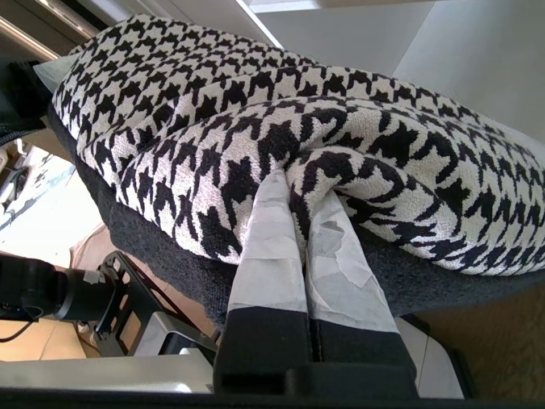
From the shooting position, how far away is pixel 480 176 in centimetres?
14.2

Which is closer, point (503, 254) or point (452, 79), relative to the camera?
point (503, 254)

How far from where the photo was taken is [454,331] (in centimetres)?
72.0

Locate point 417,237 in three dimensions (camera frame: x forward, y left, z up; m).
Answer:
(0.141, -0.055, -0.012)

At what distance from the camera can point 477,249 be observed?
0.150 meters

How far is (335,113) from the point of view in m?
0.131

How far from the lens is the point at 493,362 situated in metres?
0.668

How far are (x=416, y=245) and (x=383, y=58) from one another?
2.823ft

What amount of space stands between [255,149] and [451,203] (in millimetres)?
75

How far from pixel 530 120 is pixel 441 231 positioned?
1.921 ft

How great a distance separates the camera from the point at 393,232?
0.455 ft

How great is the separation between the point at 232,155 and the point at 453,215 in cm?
8.5

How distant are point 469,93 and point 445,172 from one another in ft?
2.144

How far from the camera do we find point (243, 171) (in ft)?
0.429

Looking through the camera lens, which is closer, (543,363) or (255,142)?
(255,142)

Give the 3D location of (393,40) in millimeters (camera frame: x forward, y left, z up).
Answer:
(881, -287, 392)

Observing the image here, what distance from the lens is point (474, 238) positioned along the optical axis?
0.479 feet

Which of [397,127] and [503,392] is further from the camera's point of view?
[503,392]

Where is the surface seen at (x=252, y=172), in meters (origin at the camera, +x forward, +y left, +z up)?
(0.130, 0.007, 0.011)

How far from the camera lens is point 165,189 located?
0.155 meters

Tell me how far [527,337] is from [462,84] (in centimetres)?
47.0
